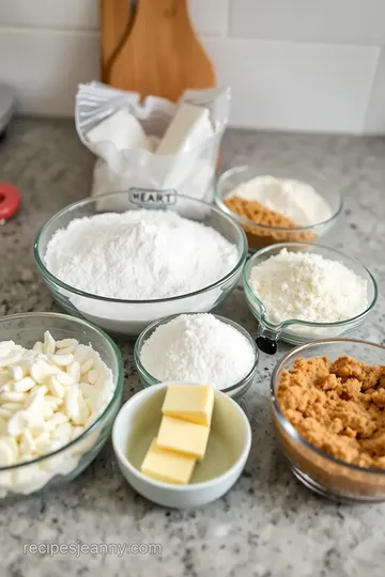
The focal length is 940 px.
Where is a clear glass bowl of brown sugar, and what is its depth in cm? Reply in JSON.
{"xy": [273, 220], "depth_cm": 98.5}
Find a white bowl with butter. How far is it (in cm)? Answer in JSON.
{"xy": [204, 471], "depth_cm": 74.6}
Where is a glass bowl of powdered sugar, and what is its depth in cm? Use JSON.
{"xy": [139, 258], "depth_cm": 86.7}
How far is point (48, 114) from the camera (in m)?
1.186
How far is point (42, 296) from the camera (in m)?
0.923
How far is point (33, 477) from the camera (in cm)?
71.5
